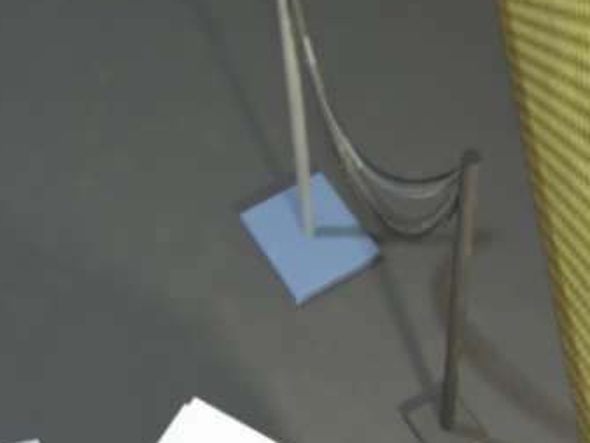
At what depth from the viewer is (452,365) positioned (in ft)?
3.305

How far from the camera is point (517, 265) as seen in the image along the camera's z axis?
122.3cm

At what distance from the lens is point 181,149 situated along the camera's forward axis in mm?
1322

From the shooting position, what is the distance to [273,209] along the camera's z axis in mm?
1257

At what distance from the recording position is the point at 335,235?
1.236 meters

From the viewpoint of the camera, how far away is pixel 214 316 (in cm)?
121.4
